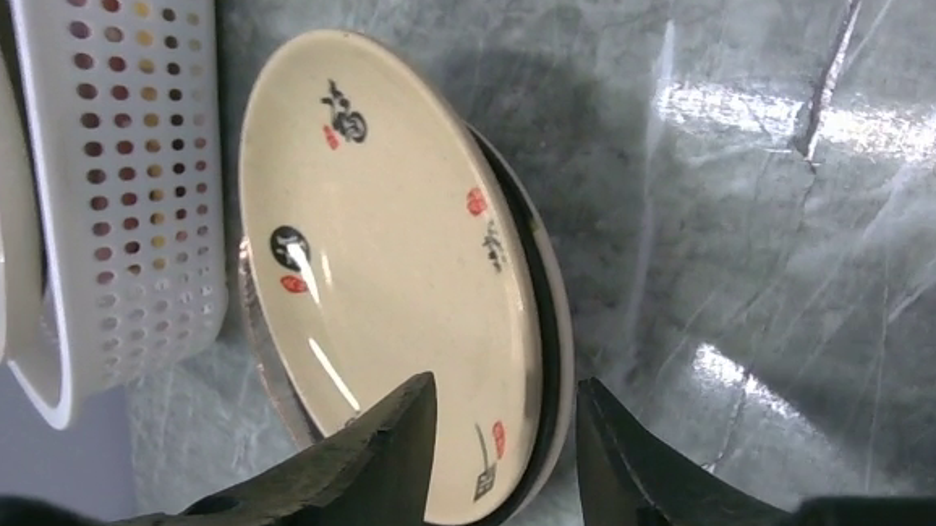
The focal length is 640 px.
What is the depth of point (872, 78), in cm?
12.8
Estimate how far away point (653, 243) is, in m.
0.170
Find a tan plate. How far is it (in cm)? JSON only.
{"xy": [389, 266], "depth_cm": 20.6}
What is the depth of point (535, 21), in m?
0.183
